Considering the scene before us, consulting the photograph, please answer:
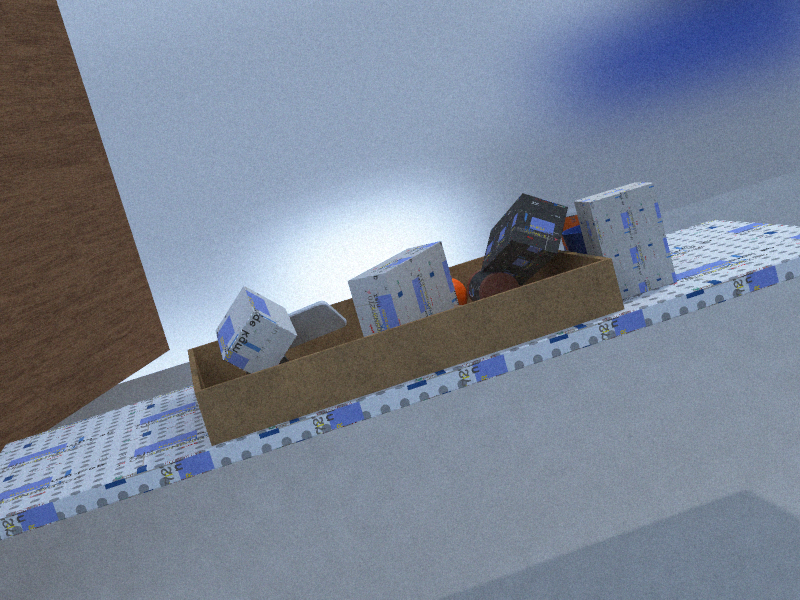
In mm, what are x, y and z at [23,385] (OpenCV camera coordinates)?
(-1742, 396, 5228)

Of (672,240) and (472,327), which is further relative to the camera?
(672,240)

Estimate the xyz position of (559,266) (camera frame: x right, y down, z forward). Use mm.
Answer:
(251, -53, 1779)

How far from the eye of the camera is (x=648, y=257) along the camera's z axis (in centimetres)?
165.2

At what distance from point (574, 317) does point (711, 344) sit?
6.918 ft

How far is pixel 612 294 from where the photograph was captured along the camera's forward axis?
1.582 metres

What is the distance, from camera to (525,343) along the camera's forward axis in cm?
155.5

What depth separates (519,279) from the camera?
1.803 m

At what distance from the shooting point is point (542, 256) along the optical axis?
1.669 meters

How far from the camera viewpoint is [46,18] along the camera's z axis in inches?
247.13

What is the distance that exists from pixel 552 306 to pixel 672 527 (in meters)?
0.932

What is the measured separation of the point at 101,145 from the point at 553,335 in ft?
17.847

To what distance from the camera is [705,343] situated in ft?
11.737

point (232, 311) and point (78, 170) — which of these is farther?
point (78, 170)

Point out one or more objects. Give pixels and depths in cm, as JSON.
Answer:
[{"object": "box", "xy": [255, 332], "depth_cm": 154.6}]

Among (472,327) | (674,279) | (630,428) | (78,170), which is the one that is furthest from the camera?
(78,170)

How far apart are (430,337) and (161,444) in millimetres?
407

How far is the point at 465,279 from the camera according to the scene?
76.45 inches
